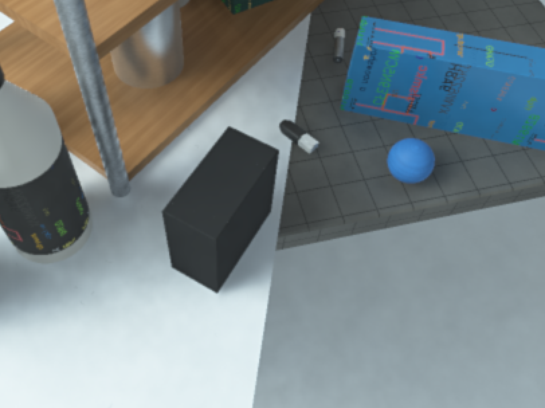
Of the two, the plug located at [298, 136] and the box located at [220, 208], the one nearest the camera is the box.
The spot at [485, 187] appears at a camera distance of 525mm.
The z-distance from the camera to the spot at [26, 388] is 403mm.
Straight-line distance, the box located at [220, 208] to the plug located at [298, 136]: 163mm.
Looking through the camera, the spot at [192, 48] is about 573mm away.
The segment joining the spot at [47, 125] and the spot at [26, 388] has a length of 190mm.
